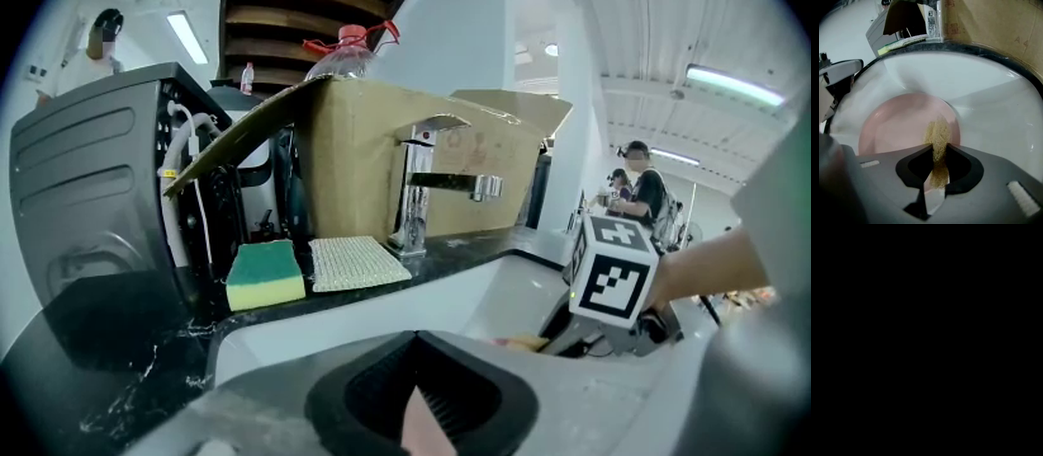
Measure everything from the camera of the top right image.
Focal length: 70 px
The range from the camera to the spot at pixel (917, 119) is 19.7 centimetres.
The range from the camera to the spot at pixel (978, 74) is 8.6 centimetres.
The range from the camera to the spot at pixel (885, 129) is 18.8 centimetres.
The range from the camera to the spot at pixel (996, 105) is 9.1 centimetres.
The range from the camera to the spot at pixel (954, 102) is 16.6 centimetres.
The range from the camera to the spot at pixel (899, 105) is 20.9 centimetres.
